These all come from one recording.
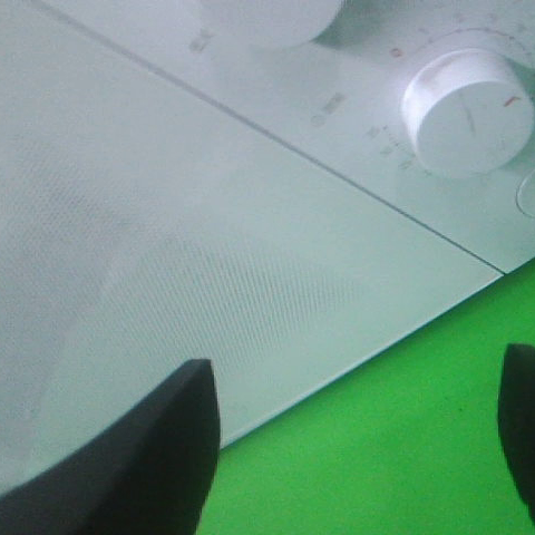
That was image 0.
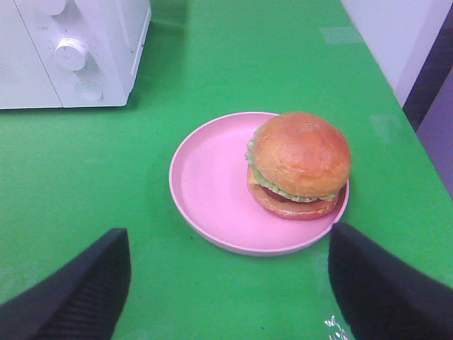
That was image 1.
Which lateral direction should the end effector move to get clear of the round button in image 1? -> right
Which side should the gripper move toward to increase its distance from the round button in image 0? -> left
